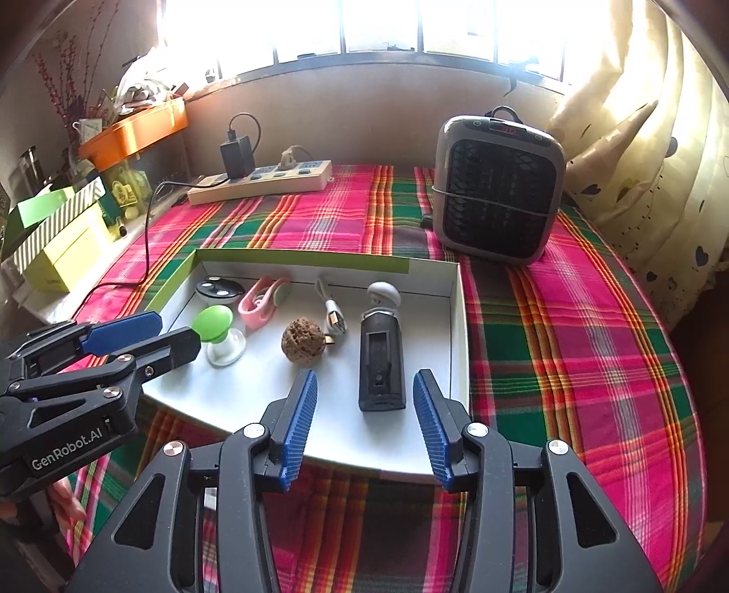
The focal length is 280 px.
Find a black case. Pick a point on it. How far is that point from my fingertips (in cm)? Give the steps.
Where the fingertips would meet: pixel (364, 383), depth ≈ 12.9 cm
Black case: pixel (381, 370), depth ≈ 15.7 cm
Forward = object depth - fingertip depth = 15.7 - 12.9 = 2.8 cm
Right of the fingertips ≈ 0.9 cm
Down from the fingertips ≈ 0.0 cm
Total distance = √(forward² + right² + down²) = √(2.8² + 0.9² + 0.0²) = 2.9 cm
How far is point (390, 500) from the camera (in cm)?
12.4
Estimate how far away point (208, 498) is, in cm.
12.0
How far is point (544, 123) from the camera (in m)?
0.352
